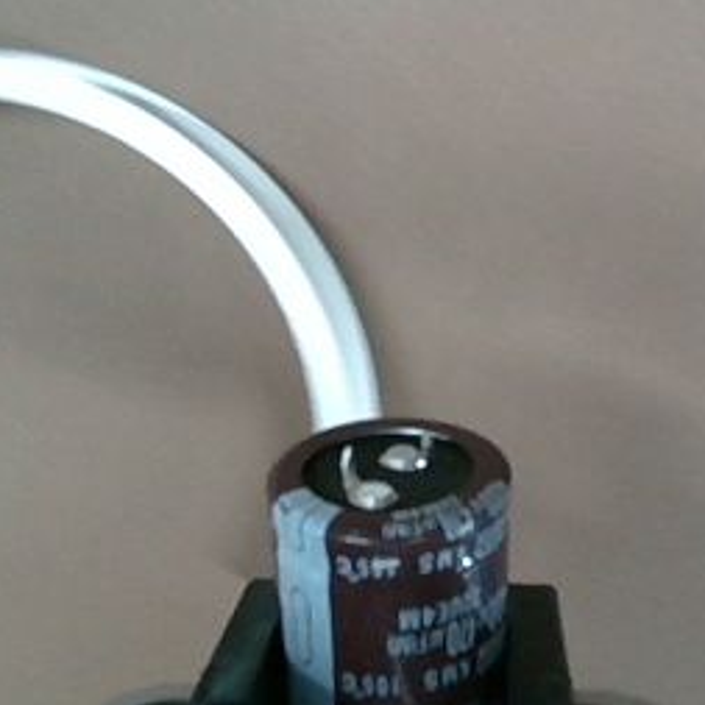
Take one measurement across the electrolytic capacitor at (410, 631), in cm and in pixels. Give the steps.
Real size ~ 2.8 cm
Endpoints: (282, 631), (505, 631)
Size in pixels = 505 - 282 = 223 px
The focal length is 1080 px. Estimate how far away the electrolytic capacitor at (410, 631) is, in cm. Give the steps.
Depth = focal length * real size / size in pixels = 1080 * 2.8 / 223 = 13.6 cm
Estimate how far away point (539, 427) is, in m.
0.243
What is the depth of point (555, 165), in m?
0.229
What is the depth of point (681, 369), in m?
0.239
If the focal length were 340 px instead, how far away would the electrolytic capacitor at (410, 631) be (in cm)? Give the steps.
Depth = focal length * real size / size in pixels = 340 * 2.8 / 223 = 4.3 cm
